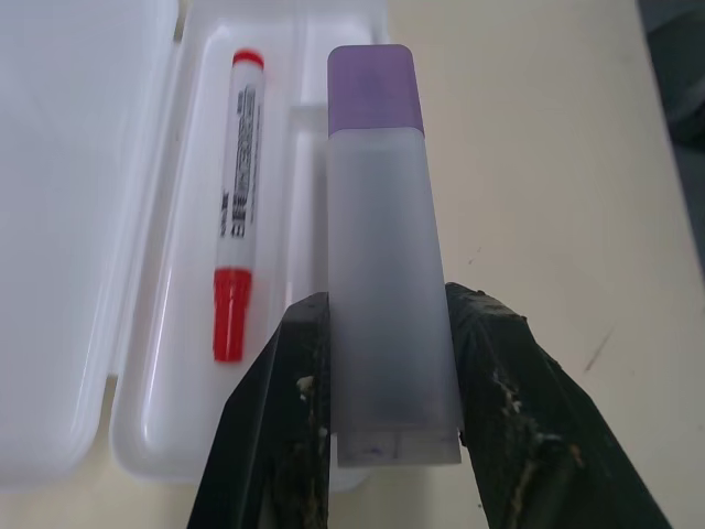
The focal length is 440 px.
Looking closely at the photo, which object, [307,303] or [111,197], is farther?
[111,197]

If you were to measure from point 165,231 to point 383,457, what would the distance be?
0.413ft

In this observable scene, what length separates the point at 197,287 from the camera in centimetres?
16.4

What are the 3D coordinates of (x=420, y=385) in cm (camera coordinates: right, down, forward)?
(1.2, 2.2, 7.9)

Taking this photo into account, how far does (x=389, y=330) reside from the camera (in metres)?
0.084

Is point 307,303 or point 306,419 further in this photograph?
point 307,303

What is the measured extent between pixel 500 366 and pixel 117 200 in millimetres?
142

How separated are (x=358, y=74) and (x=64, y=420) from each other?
0.136 meters

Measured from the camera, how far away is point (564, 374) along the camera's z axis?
65mm

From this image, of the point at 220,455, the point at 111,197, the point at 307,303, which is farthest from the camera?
the point at 111,197

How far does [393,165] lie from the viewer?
0.102 metres

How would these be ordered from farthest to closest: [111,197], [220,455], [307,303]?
[111,197] → [307,303] → [220,455]

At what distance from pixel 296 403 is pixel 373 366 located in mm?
23

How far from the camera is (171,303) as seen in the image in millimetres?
162

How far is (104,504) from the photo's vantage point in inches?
5.76

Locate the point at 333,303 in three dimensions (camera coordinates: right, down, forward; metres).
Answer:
(-0.004, 0.008, 0.088)

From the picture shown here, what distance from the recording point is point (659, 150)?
0.176 m

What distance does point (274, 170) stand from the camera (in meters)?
0.176

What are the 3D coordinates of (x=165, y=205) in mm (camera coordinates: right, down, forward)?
(-72, -24, 167)

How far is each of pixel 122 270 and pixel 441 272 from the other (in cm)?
11.6

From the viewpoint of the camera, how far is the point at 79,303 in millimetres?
140

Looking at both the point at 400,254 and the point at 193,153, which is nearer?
the point at 400,254
